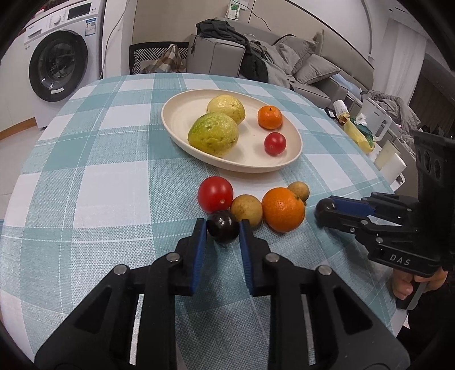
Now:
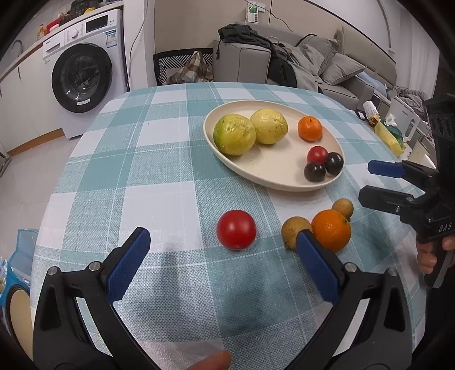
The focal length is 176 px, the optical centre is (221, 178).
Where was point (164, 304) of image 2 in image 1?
hidden
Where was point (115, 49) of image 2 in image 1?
[93, 37]
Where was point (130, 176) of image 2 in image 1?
[90, 157]
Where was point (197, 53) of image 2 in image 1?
[173, 46]
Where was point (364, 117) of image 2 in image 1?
[334, 115]
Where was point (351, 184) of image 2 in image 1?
[310, 171]
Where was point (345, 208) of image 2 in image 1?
[300, 190]
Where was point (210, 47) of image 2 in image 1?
[186, 41]
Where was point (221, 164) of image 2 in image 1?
[175, 146]
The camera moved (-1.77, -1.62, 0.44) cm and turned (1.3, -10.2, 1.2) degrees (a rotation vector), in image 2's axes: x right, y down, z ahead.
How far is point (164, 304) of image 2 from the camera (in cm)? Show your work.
In image 1: hidden, so can't triangulate
Depth by eye ≈ 9.9 cm
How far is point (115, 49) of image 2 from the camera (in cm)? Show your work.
In image 1: (93, 37)
Lens distortion: too large to triangulate
Depth by eye ≈ 64.3 cm
